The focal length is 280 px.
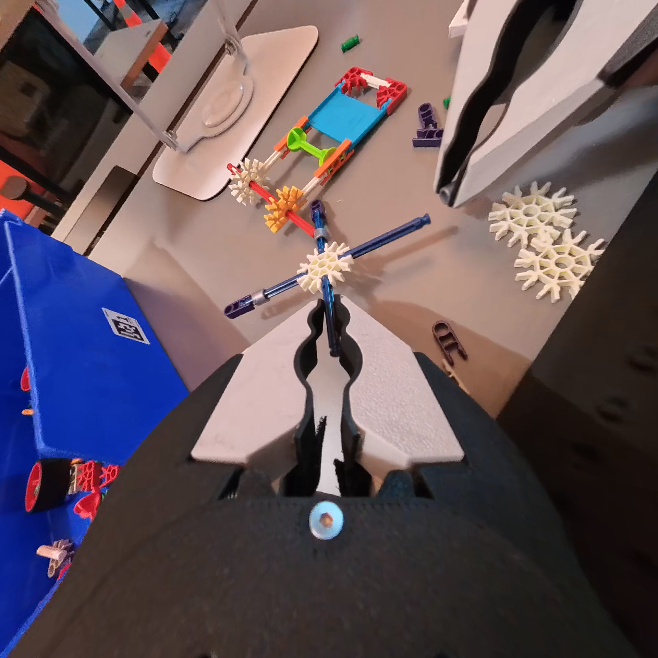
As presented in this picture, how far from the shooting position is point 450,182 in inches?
5.78

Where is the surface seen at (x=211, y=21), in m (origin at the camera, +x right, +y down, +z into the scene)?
(-0.190, -0.495, 0.445)

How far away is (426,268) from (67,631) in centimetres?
18.1

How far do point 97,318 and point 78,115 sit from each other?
4.204ft

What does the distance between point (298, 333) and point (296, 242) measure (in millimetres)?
138

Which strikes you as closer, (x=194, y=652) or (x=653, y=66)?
(x=194, y=652)

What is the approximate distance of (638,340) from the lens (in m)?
0.103

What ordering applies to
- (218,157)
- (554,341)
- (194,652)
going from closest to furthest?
1. (194,652)
2. (554,341)
3. (218,157)

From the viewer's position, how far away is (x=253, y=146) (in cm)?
28.9

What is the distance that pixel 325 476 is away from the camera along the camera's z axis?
15.9 cm

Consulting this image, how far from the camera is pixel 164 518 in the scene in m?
0.053

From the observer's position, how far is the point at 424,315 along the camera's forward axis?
162 millimetres

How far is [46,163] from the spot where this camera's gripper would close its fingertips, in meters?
1.370

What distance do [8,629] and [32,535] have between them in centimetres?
6.4

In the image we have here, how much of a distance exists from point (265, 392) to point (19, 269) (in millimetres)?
225

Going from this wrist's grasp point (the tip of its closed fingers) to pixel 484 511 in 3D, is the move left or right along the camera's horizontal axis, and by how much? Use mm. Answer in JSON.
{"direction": "right", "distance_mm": 30}

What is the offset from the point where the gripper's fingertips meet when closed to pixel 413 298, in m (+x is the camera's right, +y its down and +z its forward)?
(0.051, -0.003, 0.016)

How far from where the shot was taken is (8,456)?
0.270 m

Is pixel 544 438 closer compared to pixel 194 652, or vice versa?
pixel 194 652

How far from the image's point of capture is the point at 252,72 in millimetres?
327

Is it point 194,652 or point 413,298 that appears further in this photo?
point 413,298

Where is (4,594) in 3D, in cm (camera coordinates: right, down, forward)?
(-23.7, 19.4, 20.2)

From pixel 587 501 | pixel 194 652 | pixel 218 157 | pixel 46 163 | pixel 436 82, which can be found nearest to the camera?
pixel 194 652

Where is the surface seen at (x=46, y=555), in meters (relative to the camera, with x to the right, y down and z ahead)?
(-0.226, 0.181, 0.220)

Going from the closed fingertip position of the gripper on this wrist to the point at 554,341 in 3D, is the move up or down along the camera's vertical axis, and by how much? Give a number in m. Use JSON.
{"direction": "down", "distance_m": 0.021}

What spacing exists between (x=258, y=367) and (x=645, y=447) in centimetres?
13.4

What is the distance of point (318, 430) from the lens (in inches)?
6.64
